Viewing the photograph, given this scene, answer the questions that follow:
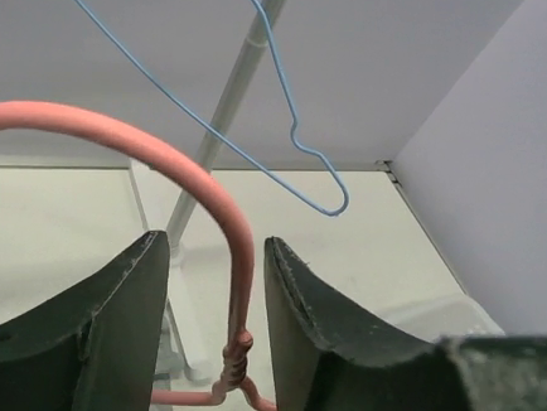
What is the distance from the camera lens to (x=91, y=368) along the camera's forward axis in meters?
0.073

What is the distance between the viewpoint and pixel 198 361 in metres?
0.615

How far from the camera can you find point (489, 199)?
954mm

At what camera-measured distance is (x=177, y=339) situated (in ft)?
2.074

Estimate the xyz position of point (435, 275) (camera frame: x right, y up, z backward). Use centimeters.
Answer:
(29.7, -12.9, -94.7)

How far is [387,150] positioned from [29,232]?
29.92 inches

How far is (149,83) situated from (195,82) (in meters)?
0.073

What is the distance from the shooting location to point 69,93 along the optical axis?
2.254 ft

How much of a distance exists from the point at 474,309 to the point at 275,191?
376mm

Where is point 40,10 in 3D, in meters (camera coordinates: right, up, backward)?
(-0.285, 0.239, -0.576)

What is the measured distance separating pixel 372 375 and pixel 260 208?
0.825 meters

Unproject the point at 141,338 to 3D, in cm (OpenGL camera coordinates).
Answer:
(-3.0, -3.0, -11.2)

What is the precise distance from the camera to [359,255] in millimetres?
896

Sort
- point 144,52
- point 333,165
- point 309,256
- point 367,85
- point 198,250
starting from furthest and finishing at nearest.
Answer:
point 333,165 > point 367,85 > point 309,256 > point 198,250 > point 144,52

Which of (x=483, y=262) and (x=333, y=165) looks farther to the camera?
(x=333, y=165)

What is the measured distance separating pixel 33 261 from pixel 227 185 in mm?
354

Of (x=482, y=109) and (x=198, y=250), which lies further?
(x=482, y=109)

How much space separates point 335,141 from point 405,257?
0.263 meters

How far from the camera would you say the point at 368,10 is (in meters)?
0.770

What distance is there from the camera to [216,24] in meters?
0.687

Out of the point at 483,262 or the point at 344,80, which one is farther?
the point at 483,262

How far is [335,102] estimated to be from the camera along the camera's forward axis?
91.6cm

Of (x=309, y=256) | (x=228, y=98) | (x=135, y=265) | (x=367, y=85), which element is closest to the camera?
(x=135, y=265)
